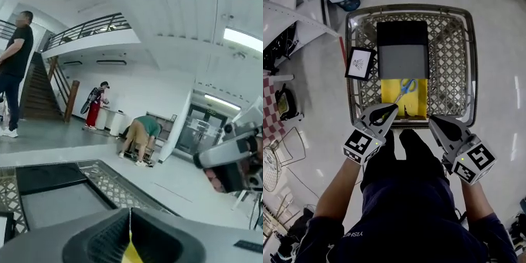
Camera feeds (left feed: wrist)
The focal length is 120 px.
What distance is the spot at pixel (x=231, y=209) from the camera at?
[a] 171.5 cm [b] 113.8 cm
[a] 171.5 cm
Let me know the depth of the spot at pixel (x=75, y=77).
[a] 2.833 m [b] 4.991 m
[b] 4.991 m
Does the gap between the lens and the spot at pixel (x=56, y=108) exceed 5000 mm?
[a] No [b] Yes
[a] No
